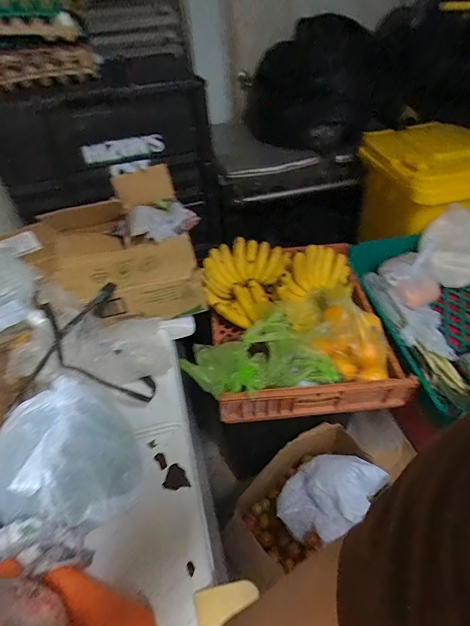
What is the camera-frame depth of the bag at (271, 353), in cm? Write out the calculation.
Edge pixels: (183, 371), (319, 352)
True size across the view ≈ 34.0 cm
Size in pixels = √((319 - 183)² + (371 - 352)²) = 137 px
Focal length ≈ 370 px
Distance = focal length × true size / size in pixels = 370 × 34.0 / 137 = 91.8 cm
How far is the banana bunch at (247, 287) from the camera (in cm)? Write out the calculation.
Edge pixels: (266, 242), (228, 321)
True size across the view ≈ 27.2 cm
Size in pixels = √((266 - 228)² + (321 - 242)²) = 88 px
Distance = focal length × true size / size in pixels = 370 × 27.2 / 88 = 114.4 cm
